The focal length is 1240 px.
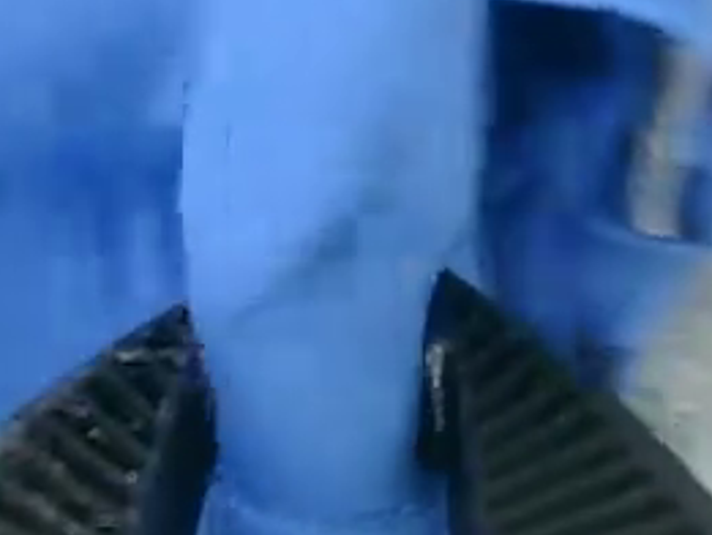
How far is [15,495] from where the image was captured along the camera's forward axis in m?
0.10

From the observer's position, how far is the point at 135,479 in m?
0.10

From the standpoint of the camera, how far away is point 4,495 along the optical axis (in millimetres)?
101

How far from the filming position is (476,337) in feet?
0.40

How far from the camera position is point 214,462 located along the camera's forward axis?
0.409ft

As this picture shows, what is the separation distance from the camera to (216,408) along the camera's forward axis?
0.398 ft

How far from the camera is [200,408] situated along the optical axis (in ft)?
0.39

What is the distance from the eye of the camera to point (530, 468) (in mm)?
105
